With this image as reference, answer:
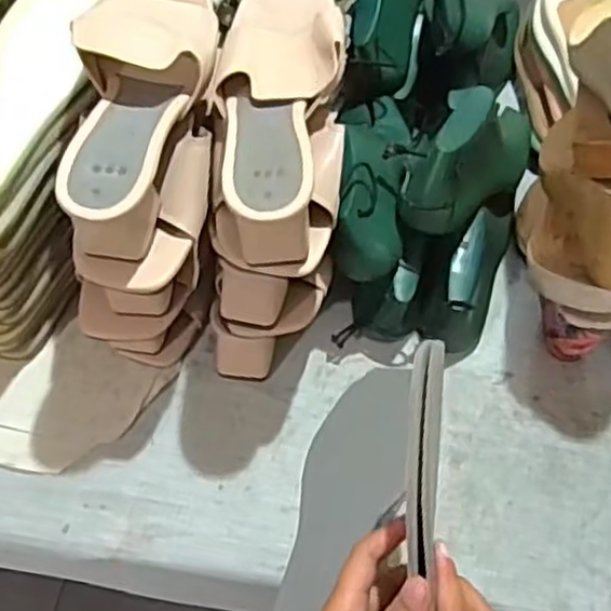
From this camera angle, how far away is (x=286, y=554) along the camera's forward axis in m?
0.588

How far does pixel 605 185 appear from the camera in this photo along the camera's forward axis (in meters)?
0.528

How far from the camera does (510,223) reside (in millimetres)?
760

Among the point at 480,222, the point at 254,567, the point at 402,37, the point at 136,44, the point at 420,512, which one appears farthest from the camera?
the point at 402,37

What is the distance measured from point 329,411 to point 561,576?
8.57 inches

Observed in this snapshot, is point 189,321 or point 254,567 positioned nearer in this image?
point 254,567

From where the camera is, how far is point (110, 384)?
25.91 inches

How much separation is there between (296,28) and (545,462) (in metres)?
0.396

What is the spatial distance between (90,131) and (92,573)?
0.326m

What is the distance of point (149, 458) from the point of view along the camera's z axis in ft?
2.065

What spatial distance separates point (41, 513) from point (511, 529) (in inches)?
14.21

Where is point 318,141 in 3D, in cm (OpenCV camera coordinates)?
(0.9, -11.4, 54.0)

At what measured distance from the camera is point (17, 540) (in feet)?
1.956

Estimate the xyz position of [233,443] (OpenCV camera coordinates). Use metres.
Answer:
(-0.059, 0.112, 0.641)

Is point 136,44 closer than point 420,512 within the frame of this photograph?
No

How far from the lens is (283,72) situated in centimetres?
55.0

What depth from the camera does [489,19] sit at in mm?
742

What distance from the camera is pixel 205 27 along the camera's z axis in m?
0.542

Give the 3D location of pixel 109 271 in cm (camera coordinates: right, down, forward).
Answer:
(-13.0, -2.3, 51.7)

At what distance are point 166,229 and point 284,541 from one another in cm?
25.1

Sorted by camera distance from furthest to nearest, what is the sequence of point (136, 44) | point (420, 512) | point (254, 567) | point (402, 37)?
point (402, 37), point (254, 567), point (136, 44), point (420, 512)

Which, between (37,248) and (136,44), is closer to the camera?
(136,44)
